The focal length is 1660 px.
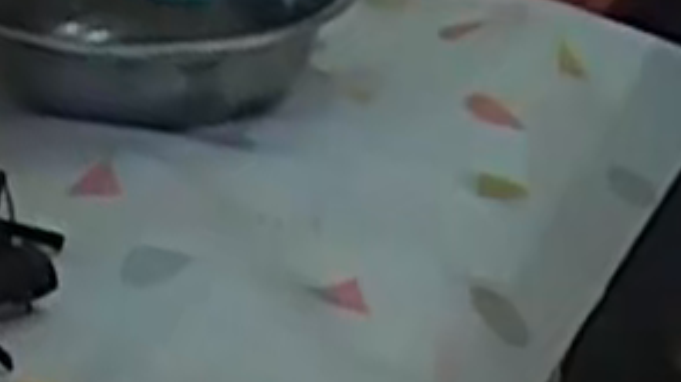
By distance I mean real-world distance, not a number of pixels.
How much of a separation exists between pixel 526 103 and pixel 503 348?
21.8 cm

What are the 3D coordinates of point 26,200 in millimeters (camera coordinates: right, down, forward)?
(-130, 4, 682)

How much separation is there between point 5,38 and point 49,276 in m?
0.181

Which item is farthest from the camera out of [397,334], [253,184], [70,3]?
[70,3]

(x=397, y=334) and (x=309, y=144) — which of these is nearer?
(x=397, y=334)

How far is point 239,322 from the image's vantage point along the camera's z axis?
2.030 ft

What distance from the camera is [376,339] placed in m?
0.625

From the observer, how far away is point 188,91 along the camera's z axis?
0.771 meters

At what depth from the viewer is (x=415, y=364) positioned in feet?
2.002

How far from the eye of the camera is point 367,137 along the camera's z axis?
78.3 centimetres

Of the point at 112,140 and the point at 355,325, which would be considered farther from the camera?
the point at 112,140

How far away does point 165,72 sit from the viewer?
755 mm

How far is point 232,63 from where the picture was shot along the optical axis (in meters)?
0.776

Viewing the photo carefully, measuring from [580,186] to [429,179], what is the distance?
98mm

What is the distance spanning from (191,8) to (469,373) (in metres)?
0.338

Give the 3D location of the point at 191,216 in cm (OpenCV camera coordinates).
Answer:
(-6.2, 1.1, 69.3)

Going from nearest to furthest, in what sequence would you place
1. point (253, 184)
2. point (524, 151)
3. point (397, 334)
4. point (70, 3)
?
point (397, 334)
point (253, 184)
point (524, 151)
point (70, 3)

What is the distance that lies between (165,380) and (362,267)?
119mm

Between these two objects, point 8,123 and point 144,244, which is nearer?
point 144,244

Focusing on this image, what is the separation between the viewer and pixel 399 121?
80.2 cm

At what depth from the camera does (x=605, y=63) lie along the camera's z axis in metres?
0.898

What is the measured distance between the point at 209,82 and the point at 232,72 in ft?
0.039

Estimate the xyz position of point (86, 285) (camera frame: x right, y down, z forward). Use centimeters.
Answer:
(-9.8, 3.6, 63.5)
